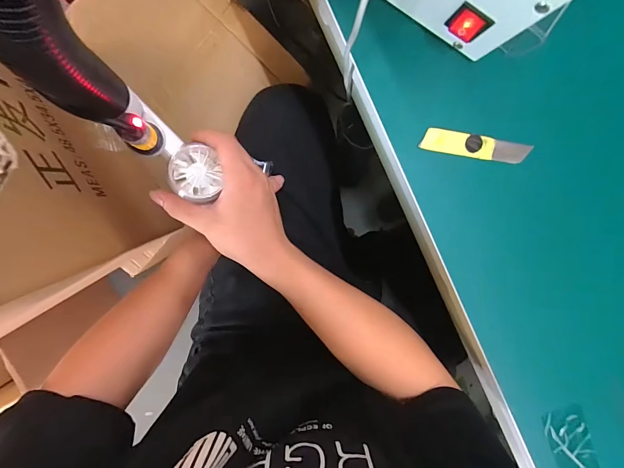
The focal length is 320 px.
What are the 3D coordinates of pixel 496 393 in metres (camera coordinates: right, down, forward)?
(0.189, 0.162, 0.330)

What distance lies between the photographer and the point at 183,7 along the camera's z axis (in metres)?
0.528

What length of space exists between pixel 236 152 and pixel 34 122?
240 millimetres

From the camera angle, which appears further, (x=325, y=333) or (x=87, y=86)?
(x=325, y=333)

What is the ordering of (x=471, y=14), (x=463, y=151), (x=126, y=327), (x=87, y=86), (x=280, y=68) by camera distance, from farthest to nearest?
(x=280, y=68) → (x=126, y=327) → (x=463, y=151) → (x=471, y=14) → (x=87, y=86)

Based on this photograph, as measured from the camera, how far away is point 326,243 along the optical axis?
0.497 m

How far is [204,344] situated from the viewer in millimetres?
466

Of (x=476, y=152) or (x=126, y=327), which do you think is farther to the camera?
(x=126, y=327)

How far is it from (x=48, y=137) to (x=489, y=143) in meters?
0.450

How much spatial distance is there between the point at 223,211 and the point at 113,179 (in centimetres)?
23.1

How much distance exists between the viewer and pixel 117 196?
412 mm

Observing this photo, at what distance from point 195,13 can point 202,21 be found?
0.65 inches

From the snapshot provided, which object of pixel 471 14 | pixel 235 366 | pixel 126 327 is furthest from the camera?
pixel 235 366

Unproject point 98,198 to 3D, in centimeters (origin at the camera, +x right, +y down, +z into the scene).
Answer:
(-24.9, -4.2, 37.8)

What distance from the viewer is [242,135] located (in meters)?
0.491

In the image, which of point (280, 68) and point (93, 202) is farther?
point (280, 68)

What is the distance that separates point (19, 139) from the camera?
0.307m

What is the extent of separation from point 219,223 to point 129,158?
283mm

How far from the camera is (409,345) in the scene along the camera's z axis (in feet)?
1.052

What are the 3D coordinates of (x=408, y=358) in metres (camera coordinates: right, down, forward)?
(0.094, 0.122, 0.315)

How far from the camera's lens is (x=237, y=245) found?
0.951 feet

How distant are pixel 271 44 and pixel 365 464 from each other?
57.8 cm

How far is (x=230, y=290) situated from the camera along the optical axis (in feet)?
1.517
